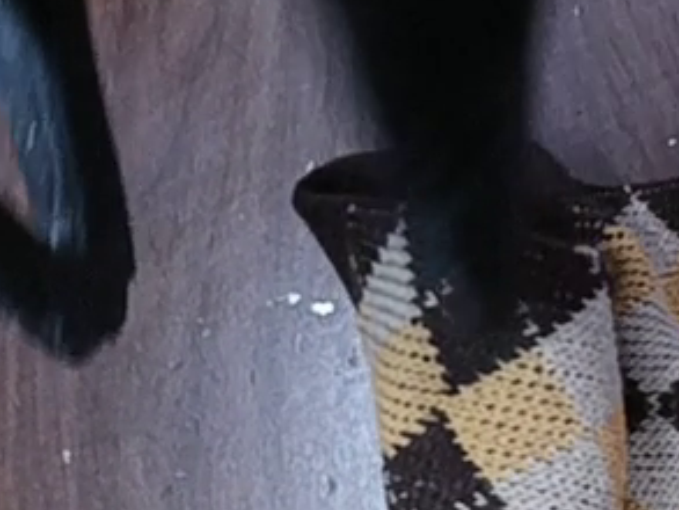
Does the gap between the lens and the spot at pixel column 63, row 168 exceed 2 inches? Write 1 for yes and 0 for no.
1

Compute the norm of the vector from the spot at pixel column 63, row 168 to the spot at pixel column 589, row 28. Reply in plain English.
Going straight from the spot at pixel column 63, row 168 to the spot at pixel column 589, row 28 covers 3.9 inches.

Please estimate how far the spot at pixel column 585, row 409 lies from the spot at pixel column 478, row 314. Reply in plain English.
The direct distance between the spot at pixel column 585, row 409 and the spot at pixel column 478, row 314 works out to 0.7 inches.

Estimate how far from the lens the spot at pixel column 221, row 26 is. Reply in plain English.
From the lens, the spot at pixel column 221, row 26 is about 7.8 inches away.

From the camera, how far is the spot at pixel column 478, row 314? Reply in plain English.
The image puts the spot at pixel column 478, row 314 at a depth of 3.7 inches.

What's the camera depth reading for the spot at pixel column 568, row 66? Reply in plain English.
The z-distance from the camera to the spot at pixel column 568, row 66 is 5.4 inches.

